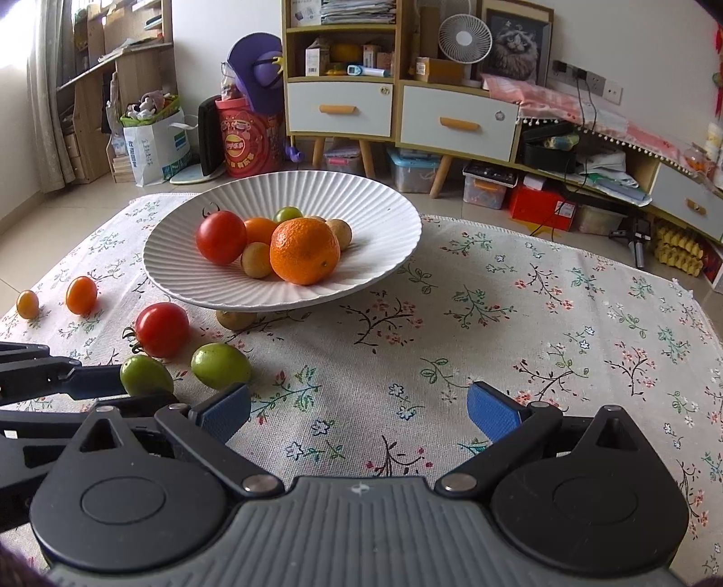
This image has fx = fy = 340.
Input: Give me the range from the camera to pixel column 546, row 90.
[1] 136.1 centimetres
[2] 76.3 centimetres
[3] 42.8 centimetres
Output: 2
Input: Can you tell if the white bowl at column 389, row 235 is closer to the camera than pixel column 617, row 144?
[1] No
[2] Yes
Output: 2
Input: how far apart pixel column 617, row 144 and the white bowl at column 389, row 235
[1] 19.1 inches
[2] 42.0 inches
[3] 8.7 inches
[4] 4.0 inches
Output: 2
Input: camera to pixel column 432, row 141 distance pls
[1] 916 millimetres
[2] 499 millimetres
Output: 1
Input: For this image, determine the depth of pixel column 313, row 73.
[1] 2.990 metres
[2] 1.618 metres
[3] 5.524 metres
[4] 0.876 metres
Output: 4
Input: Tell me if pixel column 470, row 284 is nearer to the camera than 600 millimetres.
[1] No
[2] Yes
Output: 2
